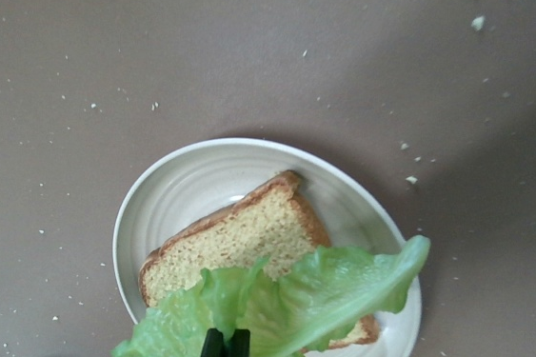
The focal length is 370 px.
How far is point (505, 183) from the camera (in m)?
0.186
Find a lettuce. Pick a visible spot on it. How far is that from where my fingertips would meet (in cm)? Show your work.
Where the fingertips would meet: pixel (230, 351), depth ≈ 16.4 cm
Lettuce: pixel (307, 308), depth ≈ 15.9 cm
Ahead = object depth − fingertip depth = 15.9 − 16.4 = -0.5 cm
Right of the fingertips ≈ 3.4 cm
Down from the fingertips ≈ -2.0 cm
Straight-line distance = √(ahead² + right² + down²) = √((-0.5)² + 3.4² + (-2.0)²) = 4.0 cm
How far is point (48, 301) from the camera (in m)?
0.348
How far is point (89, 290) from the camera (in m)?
0.323
